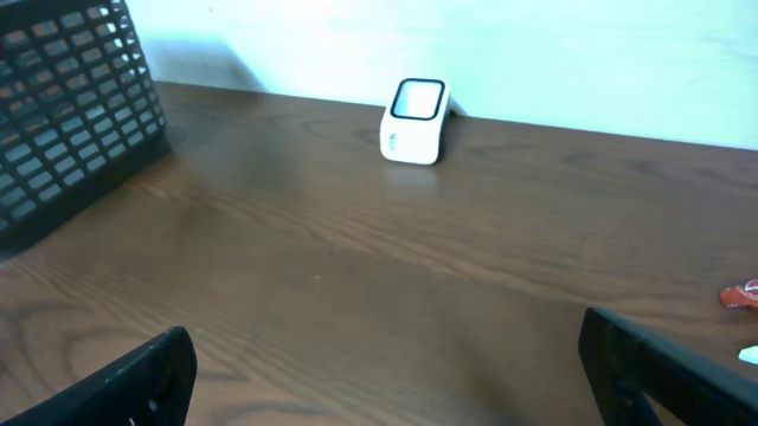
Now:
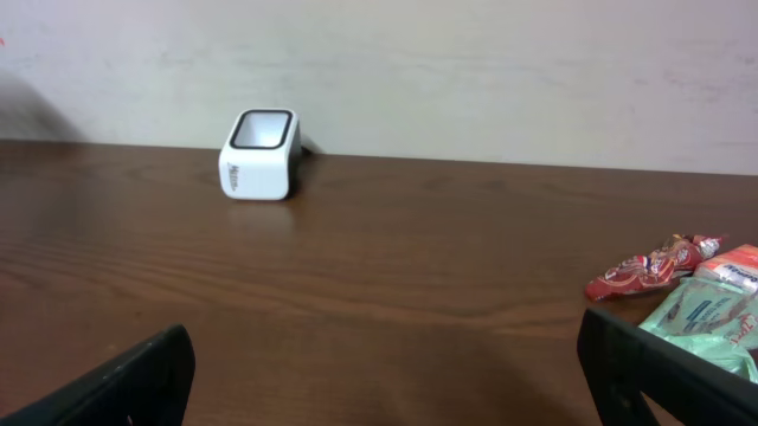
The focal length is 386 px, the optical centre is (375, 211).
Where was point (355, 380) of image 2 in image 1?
[493, 334]
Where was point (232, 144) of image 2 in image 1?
[392, 113]
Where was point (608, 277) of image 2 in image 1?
[747, 289]
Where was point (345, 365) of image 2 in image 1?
[485, 320]
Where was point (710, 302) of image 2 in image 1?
out of view
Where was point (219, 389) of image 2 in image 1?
[393, 321]
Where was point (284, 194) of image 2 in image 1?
[433, 161]
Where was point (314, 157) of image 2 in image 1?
[458, 120]
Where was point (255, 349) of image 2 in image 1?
[416, 296]
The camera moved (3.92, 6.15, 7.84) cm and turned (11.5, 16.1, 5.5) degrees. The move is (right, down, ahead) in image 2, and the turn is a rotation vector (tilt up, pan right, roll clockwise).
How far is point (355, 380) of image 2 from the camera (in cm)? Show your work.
In image 1: (493, 334)
Lens distortion: small
Corrected for the turn = (493, 334) rotated by (-11.5, -16.1, -5.5) degrees = (401, 410)
Parallax in x = 401 - 355 = 46 px
Pixels from centre = 401 - 375 = 26 px
Depth = (focal length * move right - pixels from centre * move ahead) / parallax = (386 * 3.92 - 26 * 7.84) / 46 = (1513.12 - 203.84) / 46 = 1309.28 / 46 = 28.5 cm
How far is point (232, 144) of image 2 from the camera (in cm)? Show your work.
In image 1: (392, 113)
Lens distortion: small
Corrected for the turn = (392, 113) rotated by (-11.5, -16.1, -5.5) degrees = (277, 195)
Parallax in y = 195 - 144 = 51 px
Pixels from centre = 195 - 211 = -16 px
Depth = (focal length * move down - pixels from centre * move ahead) / parallax = (386 * 6.15 - (-16) * 7.84) / 51 = (2373.9 - (-125.44)) / 51 = 2499.34 / 51 = 49.0 cm
